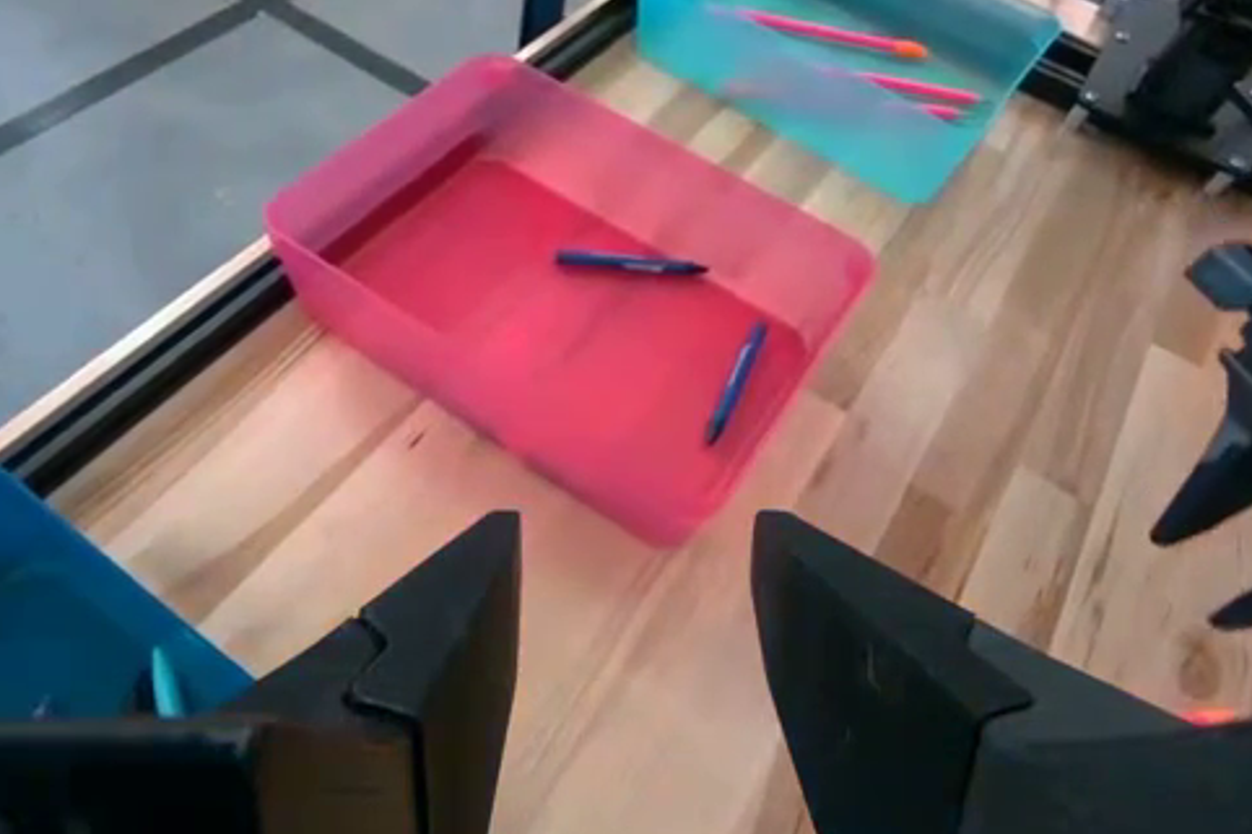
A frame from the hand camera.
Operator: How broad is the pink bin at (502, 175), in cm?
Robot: 26.7 centimetres
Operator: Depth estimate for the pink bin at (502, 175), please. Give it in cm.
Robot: 52.7 centimetres
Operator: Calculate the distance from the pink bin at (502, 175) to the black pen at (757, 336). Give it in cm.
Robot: 18.9 centimetres
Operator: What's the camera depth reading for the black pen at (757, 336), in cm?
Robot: 47.2 centimetres
